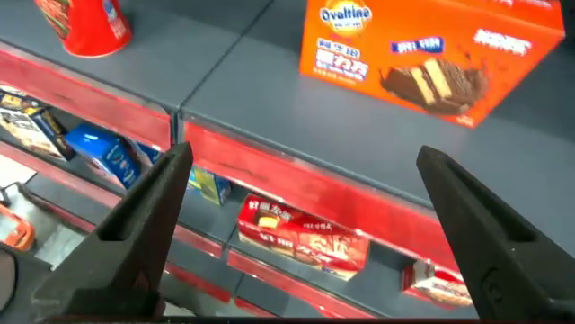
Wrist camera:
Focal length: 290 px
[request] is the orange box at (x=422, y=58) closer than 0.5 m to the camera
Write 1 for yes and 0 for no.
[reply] 1
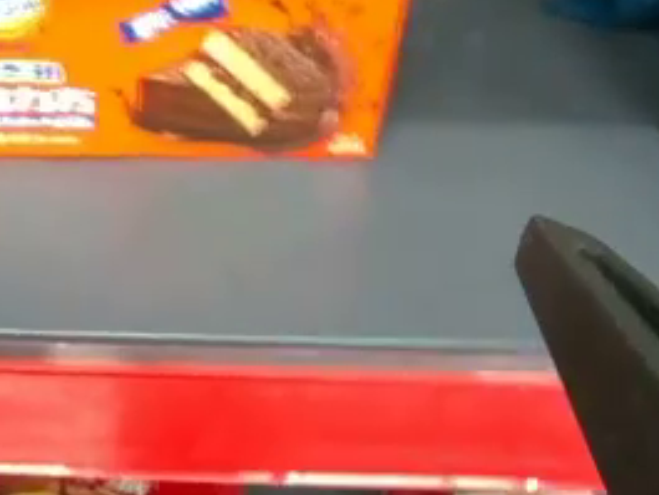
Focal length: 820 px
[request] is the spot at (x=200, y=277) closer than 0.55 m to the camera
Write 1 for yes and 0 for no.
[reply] 1
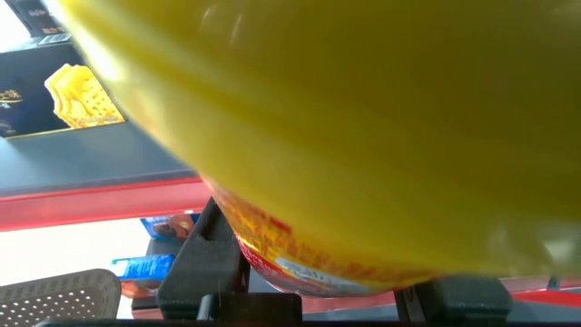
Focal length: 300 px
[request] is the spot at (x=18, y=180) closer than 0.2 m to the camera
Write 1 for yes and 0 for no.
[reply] 0
